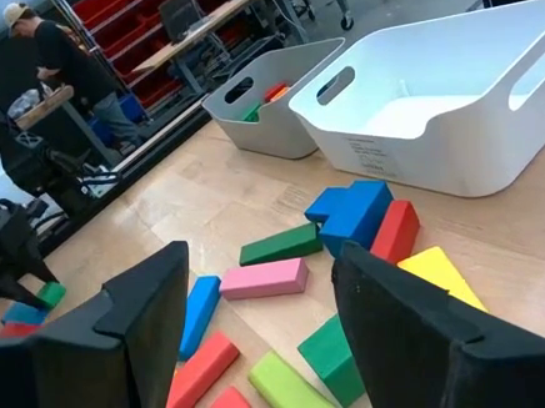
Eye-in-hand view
- If a level laser beam moves upward across the image from its bottom, which of the pink bar seen at column 270, row 278 or the green block seen at column 323, row 349 does it cross first?
= the green block
- If a lidar swept both from the same distance, which of the pink bar seen at column 270, row 278 or the white bin seen at column 384, row 120 would it hit with fewer beams?
= the pink bar
